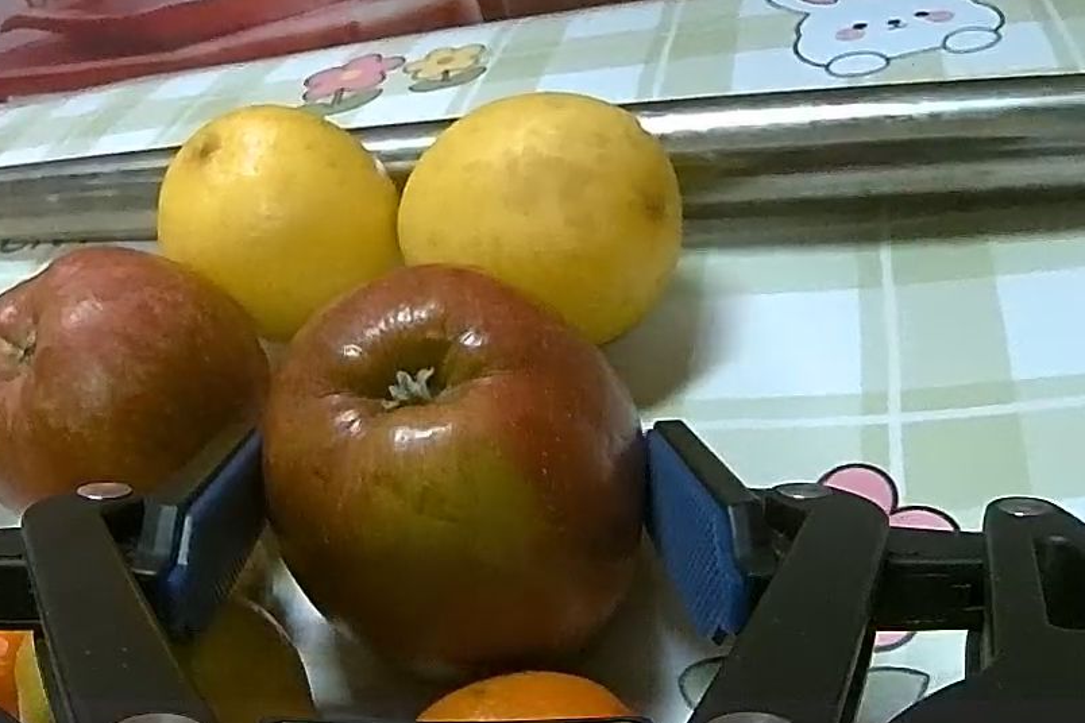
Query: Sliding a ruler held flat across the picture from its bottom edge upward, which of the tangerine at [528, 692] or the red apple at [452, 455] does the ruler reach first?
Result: The tangerine.
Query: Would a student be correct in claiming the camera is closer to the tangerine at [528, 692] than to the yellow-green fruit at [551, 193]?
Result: Yes.
